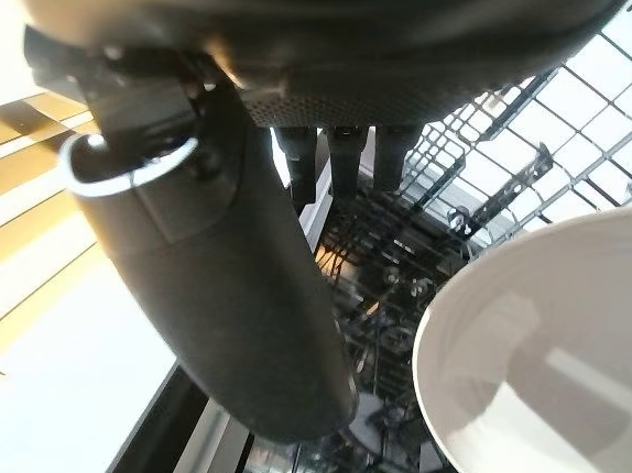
At what distance from the camera does the point at 512,377 appear? No need to be exact.
7 inches.
How far away does the point at 296,108 sit from the point where this was shot? No need to be exact.
3 inches.
How far from the point at 543,366 is the point at 296,108? No need to be exact.
7 inches.
How far away from the viewer does the point at 230,370 sit? No need to be exact.
3 inches.
The point at 121,106 vs the point at 361,108: is the first one farther from the camera? Yes or no?
No.
depth check: the point at 356,89 beyond the point at 543,366? Yes or no?
No.
